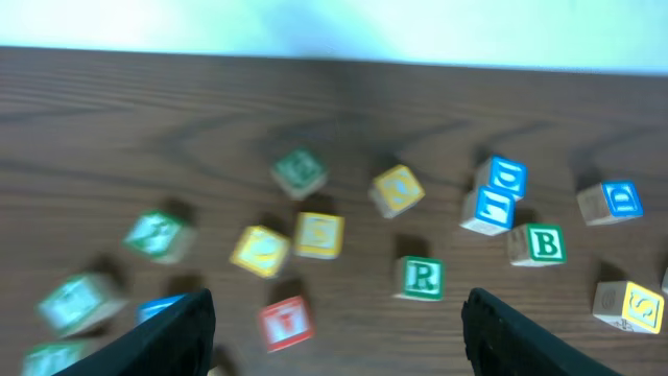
(1) Pushing a blind up over this picture from the bottom, which disappears first: the green-topped cube at pixel (300,170) or the yellow-topped cube at pixel (318,238)?
Solution: The yellow-topped cube
(2) Swiping the yellow-edged cube at pixel (395,192) toward the gripper: right or left, from the camera's view?
Solution: Left
(3) Scanning upward from the bottom edge of the image, which of the yellow-topped cube at pixel (318,238) or the green-topped cube at pixel (300,170) do you hit first?
Solution: The yellow-topped cube
